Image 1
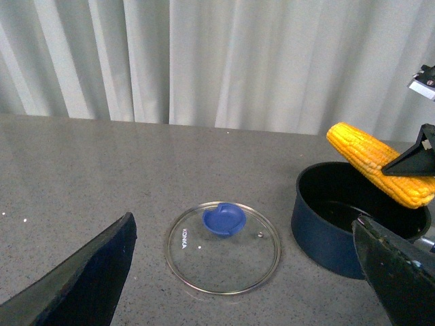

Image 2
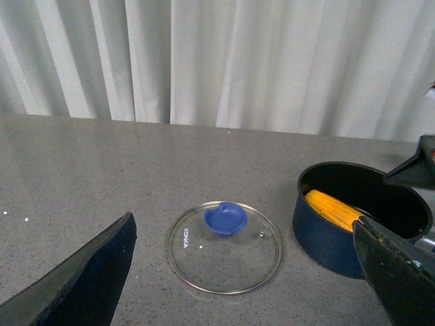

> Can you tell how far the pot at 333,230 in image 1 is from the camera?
32 cm
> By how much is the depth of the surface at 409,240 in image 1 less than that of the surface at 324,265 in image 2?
6 cm
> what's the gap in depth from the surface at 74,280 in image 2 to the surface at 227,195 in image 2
43 cm
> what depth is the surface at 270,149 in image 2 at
65 cm
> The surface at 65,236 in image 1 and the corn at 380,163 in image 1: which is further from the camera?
The surface at 65,236 in image 1
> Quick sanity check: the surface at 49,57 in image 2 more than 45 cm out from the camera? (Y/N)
Y
